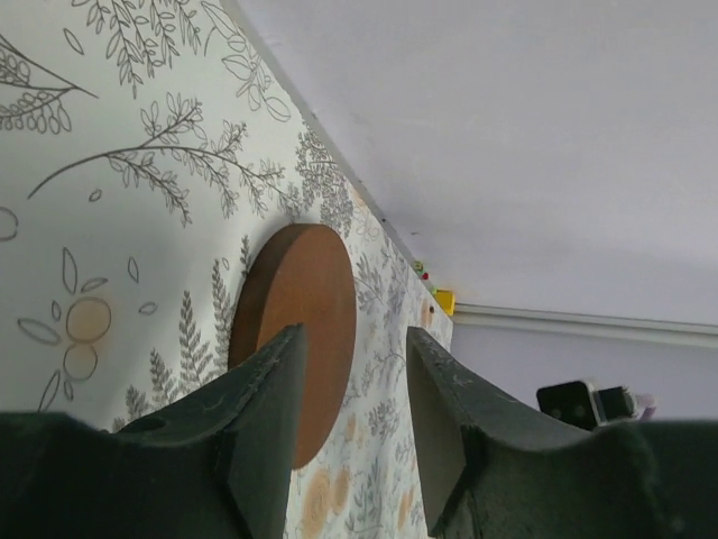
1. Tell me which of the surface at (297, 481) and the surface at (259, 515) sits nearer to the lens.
the surface at (259, 515)
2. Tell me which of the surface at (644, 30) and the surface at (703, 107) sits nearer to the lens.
the surface at (644, 30)
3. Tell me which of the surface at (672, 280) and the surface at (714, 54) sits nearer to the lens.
the surface at (714, 54)
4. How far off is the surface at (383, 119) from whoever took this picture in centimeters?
about 25.7 cm
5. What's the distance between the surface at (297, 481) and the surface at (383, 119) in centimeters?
about 19.0 cm
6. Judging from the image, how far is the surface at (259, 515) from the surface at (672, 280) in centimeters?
about 49.8 cm
